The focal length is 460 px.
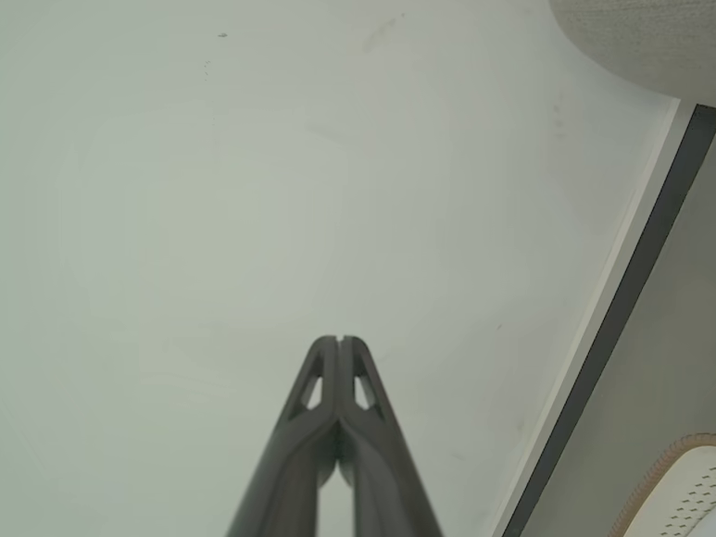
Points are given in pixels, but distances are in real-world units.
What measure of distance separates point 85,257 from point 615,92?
26.89 inches

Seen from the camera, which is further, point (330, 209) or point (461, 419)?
point (461, 419)

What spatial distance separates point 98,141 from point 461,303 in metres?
0.50

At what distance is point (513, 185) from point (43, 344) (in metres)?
0.69

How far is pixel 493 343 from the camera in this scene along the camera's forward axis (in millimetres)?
680

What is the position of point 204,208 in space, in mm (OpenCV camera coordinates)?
(-194, -74, 569)

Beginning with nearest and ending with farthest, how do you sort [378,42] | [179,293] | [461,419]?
[378,42], [179,293], [461,419]

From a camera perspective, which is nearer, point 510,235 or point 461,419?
point 510,235

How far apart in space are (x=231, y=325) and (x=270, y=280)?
0.09 meters

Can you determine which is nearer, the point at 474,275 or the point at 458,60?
the point at 458,60

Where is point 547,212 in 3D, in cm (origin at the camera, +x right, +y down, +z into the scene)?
(24.5, -7.2, 60.2)

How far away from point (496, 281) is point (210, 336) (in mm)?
415

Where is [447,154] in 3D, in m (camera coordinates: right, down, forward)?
(0.106, -0.136, 0.564)

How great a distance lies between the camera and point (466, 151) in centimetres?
56.5

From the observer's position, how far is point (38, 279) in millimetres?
585

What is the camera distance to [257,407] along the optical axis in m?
0.70

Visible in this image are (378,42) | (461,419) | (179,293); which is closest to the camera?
(378,42)

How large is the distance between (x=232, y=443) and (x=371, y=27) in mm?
636

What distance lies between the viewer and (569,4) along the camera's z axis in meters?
0.35

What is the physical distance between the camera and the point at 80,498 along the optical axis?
750 millimetres

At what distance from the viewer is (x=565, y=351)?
0.69 metres

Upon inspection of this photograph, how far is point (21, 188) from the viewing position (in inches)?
21.21

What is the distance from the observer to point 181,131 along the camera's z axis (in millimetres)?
532
